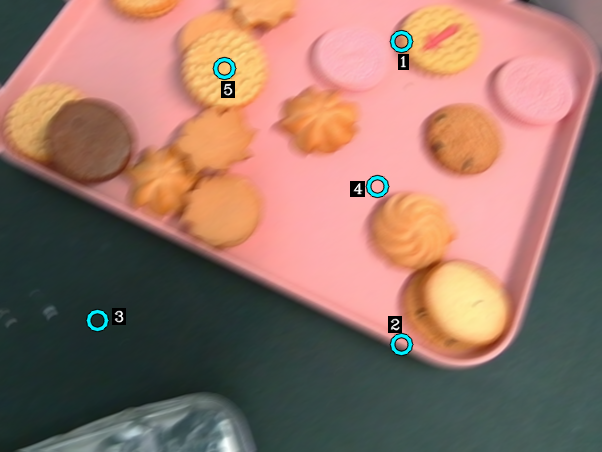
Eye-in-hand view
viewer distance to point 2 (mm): 236
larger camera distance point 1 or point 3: point 1
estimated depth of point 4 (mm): 274
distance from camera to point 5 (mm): 277
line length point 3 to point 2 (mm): 152
